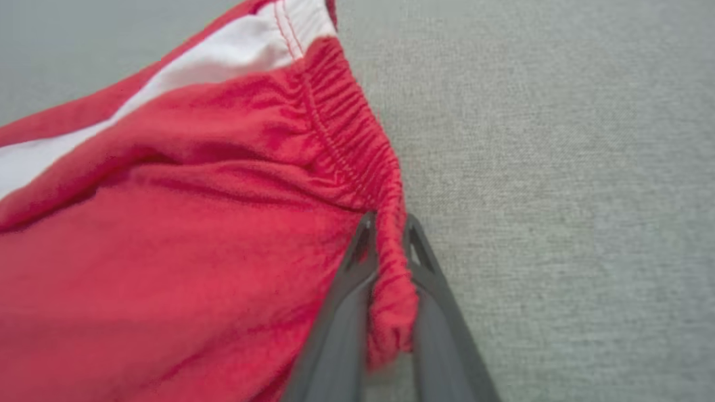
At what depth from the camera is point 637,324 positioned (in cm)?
9.0

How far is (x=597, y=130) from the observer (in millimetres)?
134

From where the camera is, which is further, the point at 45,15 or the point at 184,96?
the point at 45,15

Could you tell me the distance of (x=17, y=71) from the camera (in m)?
0.307

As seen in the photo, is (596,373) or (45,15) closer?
(596,373)

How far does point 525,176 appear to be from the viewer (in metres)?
0.126

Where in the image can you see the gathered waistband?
[350,135]

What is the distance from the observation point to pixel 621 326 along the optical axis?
0.298 feet

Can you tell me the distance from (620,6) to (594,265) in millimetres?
192

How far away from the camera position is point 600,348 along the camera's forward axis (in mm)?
89

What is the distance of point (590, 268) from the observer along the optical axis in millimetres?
102

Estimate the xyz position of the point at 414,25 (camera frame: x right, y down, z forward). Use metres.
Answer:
(0.037, -0.115, 0.214)

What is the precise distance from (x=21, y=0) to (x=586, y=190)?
2.961 feet

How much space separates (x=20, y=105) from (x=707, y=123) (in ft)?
1.353

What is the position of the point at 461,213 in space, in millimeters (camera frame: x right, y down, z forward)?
(39, 5, 121)

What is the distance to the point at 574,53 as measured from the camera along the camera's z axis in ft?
0.553

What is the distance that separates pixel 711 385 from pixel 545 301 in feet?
0.145
